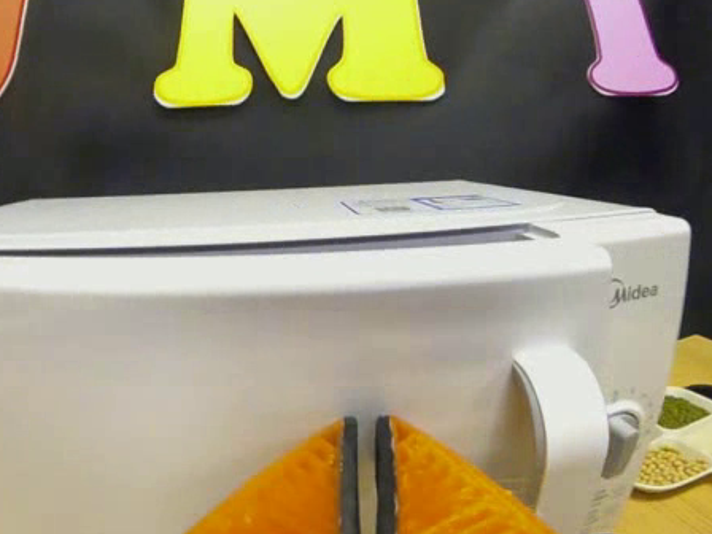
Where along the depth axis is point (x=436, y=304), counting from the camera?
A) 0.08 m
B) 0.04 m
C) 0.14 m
C) 0.14 m

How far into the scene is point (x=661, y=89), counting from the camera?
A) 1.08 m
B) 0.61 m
B) 0.61 m

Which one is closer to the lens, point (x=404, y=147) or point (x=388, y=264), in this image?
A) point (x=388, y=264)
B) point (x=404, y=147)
A) point (x=388, y=264)

